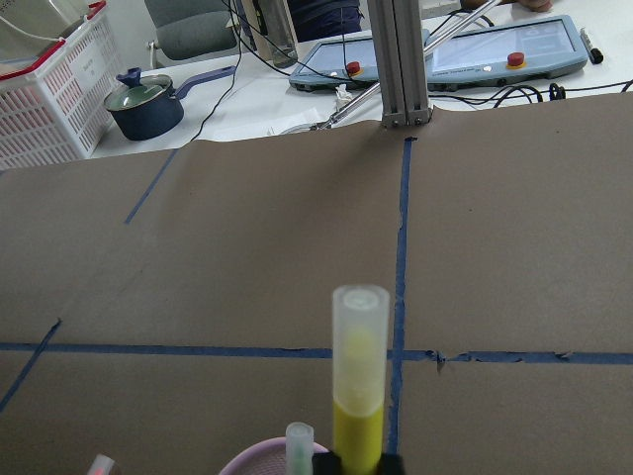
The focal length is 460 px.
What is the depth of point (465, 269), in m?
0.453
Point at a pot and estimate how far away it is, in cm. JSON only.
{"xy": [146, 108], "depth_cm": 103.6}
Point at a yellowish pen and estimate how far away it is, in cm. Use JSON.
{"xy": [358, 397], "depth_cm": 14.4}
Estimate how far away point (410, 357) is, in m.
0.397
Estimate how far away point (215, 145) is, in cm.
77.4
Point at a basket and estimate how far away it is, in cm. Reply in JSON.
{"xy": [45, 110], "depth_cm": 96.5}
